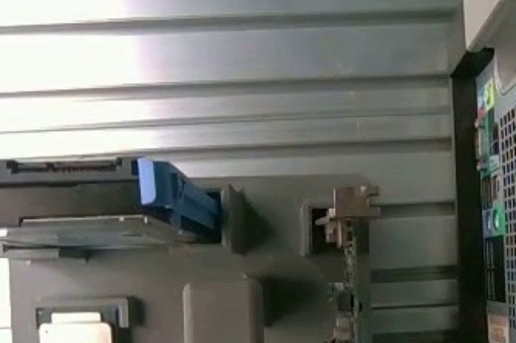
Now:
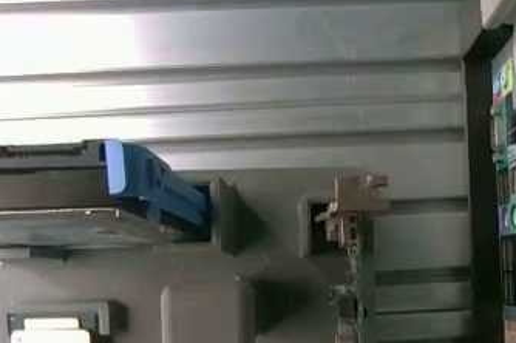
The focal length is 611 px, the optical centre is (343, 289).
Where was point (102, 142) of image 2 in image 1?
[135, 159]
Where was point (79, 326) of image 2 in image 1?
[101, 320]
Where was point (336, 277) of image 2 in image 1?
[334, 275]
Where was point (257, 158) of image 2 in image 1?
[262, 166]
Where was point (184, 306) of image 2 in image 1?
[203, 300]
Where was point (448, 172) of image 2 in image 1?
[437, 178]
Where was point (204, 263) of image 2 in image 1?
[215, 262]
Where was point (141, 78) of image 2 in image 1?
[154, 92]
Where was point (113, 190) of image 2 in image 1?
[145, 201]
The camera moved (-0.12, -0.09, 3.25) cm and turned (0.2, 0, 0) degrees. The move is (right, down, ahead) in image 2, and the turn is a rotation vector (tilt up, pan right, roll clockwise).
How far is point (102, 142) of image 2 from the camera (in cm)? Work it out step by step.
In image 1: (135, 159)
Lens distortion: small
Without the rotation = (135, 159) rotated by (-0.2, 0, 0) degrees = (135, 161)
Disparity in x = 135 − 102 = 33 px
Pixels from centre = 135 − 343 = -208 px
Depth = (focal length × move right − pixels from centre × move ahead) / disparity = (611 × (-0.12) − (-208) × 3.25) / 33 = (-73.32 − (-676)) / 33 = 602.68 / 33 = 18.3 cm
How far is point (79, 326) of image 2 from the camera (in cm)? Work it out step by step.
In image 1: (101, 320)
Lens distortion: small
Without the rotation = (101, 320) rotated by (-0.2, 0, 0) degrees = (101, 322)
Disparity in x = 101 − 79 = 22 px
Pixels from centre = 101 − 343 = -242 px
Depth = (focal length × move right − pixels from centre × move ahead) / disparity = (611 × (-0.12) − (-242) × 3.25) / 22 = (-73.32 − (-786.5)) / 22 = 713.18 / 22 = 32.4 cm
